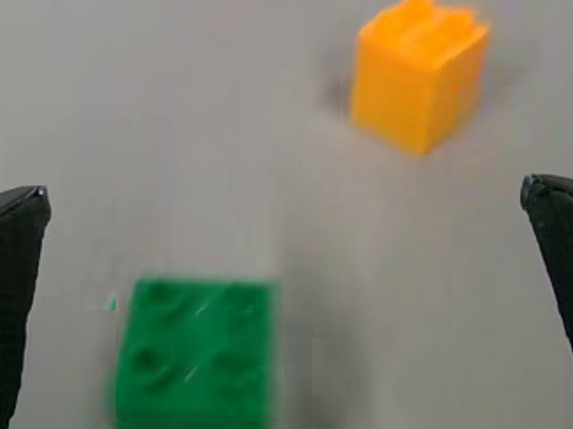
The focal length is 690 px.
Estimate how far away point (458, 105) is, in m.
0.25
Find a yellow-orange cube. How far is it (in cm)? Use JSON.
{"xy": [421, 51], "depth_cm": 22.2}
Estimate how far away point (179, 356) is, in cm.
14.4
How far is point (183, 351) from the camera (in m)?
0.14
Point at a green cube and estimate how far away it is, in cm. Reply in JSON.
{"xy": [195, 375], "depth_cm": 14.1}
